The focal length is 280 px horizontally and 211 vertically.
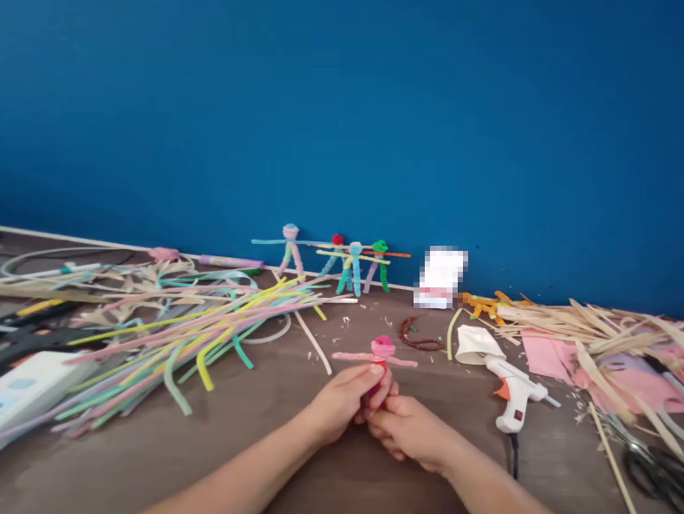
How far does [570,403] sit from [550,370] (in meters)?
0.064

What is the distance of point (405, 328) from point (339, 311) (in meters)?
0.122

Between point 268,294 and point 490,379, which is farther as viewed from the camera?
point 268,294

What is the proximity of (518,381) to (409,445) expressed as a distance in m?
0.210

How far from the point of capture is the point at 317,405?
0.881 feet

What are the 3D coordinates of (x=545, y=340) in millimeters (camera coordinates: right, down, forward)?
(368, 203, 430)

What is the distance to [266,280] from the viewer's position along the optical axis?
1.896 feet

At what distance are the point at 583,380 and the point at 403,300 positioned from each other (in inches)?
13.45

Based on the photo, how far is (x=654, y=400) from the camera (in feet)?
1.006

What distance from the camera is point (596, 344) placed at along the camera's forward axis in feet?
1.298

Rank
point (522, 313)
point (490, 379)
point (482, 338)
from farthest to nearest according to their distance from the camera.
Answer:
1. point (522, 313)
2. point (482, 338)
3. point (490, 379)

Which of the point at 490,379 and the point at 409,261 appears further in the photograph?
the point at 409,261

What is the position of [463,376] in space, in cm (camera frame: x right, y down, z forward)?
(17.7, 23.6, 36.9)

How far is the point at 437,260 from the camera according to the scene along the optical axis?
1.482 feet

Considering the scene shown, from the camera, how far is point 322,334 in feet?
1.475

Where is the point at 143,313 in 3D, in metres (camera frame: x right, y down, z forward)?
(-0.277, 0.112, 0.475)

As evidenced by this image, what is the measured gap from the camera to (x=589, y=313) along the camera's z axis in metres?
0.457

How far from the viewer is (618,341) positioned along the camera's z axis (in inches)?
15.37

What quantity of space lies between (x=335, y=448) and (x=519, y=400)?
0.799 feet

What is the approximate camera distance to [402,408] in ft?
0.884

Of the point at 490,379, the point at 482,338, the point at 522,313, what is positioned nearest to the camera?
the point at 490,379

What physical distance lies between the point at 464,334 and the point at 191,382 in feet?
1.245
